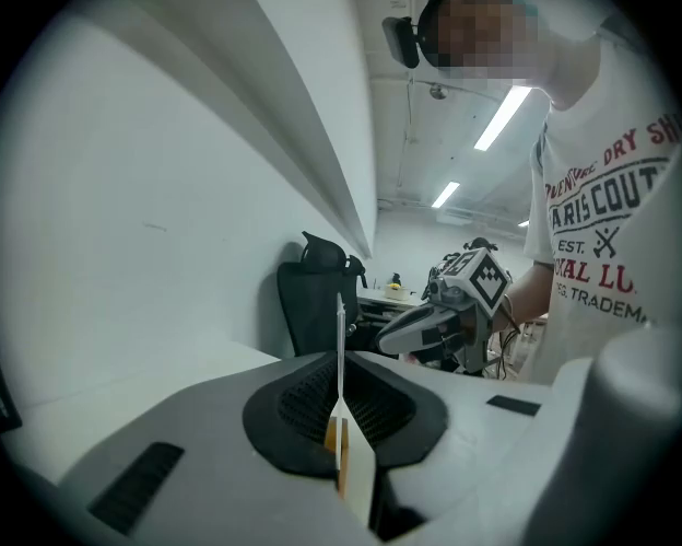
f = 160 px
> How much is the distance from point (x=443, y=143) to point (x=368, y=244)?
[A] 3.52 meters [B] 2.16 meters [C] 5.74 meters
[B] 2.16 meters
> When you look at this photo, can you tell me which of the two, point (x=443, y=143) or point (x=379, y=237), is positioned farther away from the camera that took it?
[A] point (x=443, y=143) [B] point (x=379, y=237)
[B] point (x=379, y=237)
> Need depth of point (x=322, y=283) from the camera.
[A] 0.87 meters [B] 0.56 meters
[A] 0.87 meters
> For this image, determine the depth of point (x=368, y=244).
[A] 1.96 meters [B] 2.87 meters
[B] 2.87 meters
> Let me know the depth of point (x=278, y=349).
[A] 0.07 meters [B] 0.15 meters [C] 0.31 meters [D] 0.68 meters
[D] 0.68 meters
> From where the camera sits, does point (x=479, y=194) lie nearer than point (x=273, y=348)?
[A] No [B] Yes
[A] No
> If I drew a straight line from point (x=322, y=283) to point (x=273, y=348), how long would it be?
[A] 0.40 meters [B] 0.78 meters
[A] 0.40 meters
